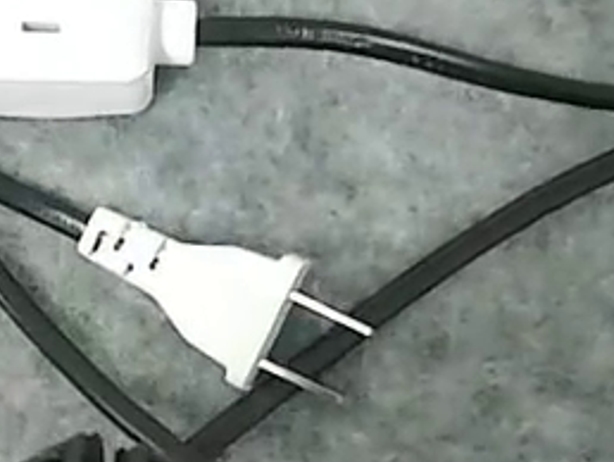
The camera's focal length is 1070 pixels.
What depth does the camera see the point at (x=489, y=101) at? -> I'd say 8.0 in.
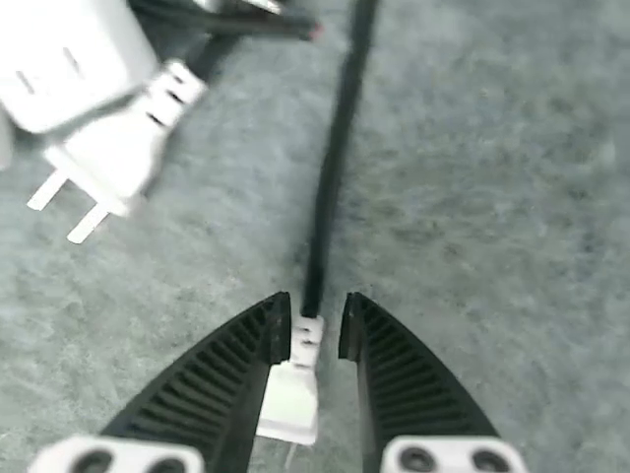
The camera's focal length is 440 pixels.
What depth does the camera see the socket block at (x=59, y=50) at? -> I'd say 3.7 in.
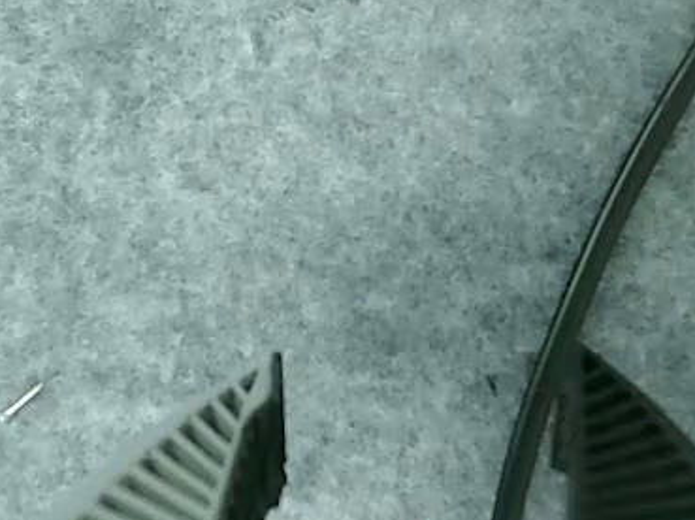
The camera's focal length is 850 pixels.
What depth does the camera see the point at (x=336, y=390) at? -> I'd say 6.3 in.
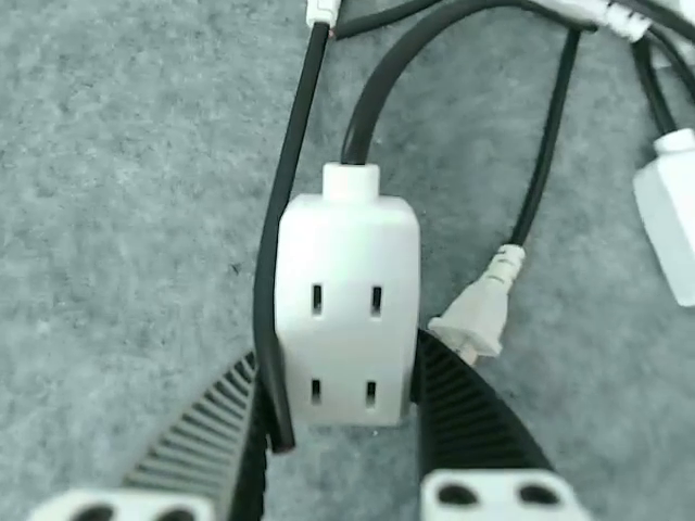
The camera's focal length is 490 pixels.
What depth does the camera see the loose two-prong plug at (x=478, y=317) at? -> I'd say 5.8 in.
